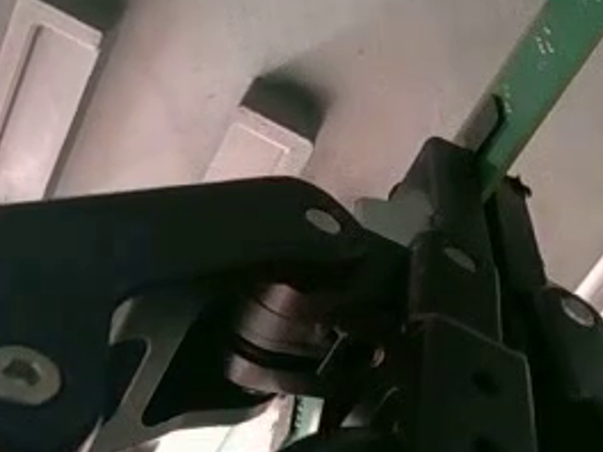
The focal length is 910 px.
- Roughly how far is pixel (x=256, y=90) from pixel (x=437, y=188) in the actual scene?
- About 7.1 cm.
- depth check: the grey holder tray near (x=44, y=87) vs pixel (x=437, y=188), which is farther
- The grey holder tray near (x=44, y=87).
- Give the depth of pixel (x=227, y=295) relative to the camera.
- About 10.7 cm.
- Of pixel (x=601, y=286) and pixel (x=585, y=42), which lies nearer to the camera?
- Pixel (x=585, y=42).
